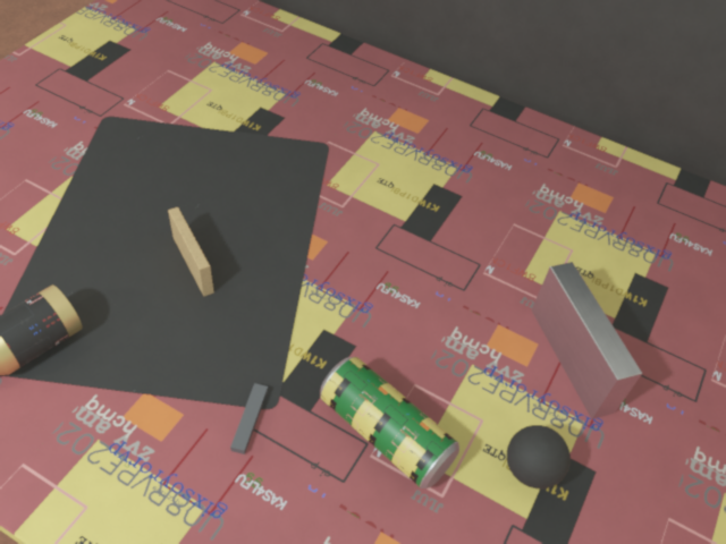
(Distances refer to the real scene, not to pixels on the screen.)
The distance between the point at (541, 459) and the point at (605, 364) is 0.114 metres.
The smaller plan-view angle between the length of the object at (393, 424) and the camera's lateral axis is 43°.
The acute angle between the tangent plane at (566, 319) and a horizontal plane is 90°.
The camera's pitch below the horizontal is 51°.
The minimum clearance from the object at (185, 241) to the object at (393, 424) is 0.176 metres.
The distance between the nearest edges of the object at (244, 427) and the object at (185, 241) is 0.127 metres.
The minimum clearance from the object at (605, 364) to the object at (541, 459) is 0.060 metres.
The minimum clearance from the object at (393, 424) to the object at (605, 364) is 0.149 metres.
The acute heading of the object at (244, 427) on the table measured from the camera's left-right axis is 77°.
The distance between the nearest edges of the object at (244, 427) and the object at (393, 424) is 0.054 metres.
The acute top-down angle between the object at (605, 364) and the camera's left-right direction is 72°.
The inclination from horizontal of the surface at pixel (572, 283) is 0°.
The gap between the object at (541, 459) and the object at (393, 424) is 0.044 metres.
